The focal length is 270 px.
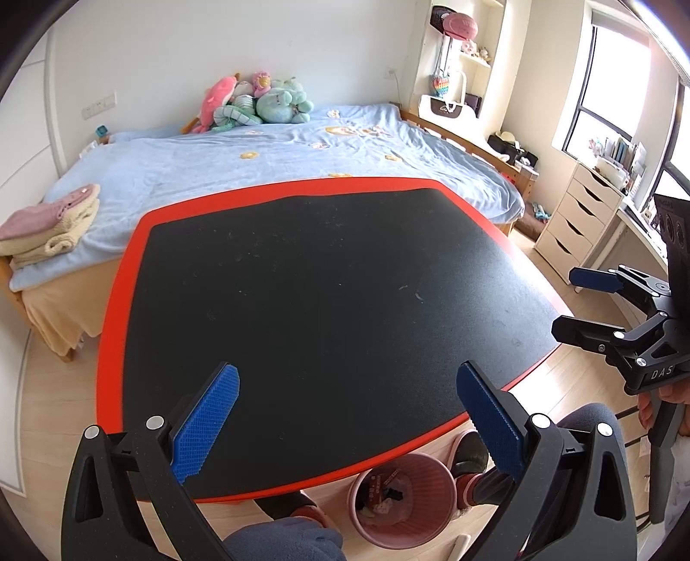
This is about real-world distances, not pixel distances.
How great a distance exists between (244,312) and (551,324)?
45.7 centimetres

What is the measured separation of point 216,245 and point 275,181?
14.07 inches

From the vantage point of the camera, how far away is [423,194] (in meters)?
0.562

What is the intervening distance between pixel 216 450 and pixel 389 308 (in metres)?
0.251

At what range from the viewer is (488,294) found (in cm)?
36.5

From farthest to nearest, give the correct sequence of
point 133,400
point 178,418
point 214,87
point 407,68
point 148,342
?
point 407,68 > point 214,87 > point 148,342 > point 133,400 > point 178,418

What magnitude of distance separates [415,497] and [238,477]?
1.731 ft

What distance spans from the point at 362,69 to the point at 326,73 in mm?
235

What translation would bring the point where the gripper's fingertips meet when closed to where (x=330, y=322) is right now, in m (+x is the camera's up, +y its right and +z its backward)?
(0.000, -0.020, -0.172)

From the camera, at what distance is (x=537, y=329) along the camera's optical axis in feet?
1.079

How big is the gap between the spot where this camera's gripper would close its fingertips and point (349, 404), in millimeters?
131

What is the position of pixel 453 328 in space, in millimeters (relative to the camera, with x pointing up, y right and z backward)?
(-46, 132, -315)

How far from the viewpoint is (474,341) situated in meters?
0.305

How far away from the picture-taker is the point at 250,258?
356mm

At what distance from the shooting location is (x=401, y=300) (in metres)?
0.338

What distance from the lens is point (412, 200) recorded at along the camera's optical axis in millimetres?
531

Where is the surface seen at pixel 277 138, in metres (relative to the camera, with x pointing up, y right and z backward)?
(0.637, -0.295, -0.940)

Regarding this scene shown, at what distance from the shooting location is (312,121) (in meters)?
1.183

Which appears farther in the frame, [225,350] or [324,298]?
[324,298]

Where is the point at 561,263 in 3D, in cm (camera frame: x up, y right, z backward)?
(17.6, 130.0, -123.1)

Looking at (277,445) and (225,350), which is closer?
(277,445)

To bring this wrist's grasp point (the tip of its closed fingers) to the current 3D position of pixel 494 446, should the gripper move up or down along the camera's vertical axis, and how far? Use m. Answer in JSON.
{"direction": "down", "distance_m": 0.018}

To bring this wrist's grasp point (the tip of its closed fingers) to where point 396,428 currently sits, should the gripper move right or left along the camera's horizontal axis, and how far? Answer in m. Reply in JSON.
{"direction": "right", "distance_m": 0.046}

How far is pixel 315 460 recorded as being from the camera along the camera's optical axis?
0.199m

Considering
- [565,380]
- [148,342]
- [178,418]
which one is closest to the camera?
[178,418]

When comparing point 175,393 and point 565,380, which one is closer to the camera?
point 175,393

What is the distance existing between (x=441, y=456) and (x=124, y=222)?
3.299 ft
